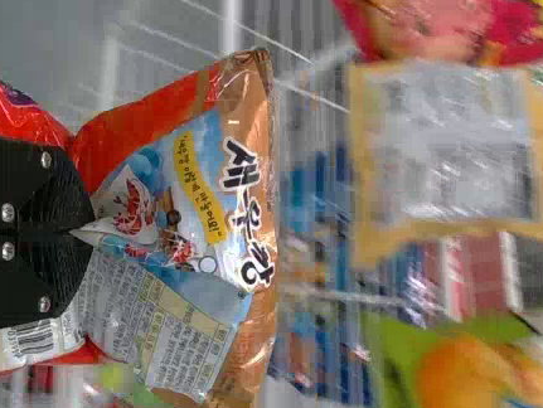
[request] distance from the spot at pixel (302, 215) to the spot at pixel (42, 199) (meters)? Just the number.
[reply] 0.399
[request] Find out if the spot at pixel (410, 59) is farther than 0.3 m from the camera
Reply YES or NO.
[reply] YES.
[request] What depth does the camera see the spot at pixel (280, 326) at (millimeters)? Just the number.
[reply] 507
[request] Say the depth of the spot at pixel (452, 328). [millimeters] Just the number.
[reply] 380
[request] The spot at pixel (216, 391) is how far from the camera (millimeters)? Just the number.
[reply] 167
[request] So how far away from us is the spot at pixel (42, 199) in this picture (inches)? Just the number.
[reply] 5.7
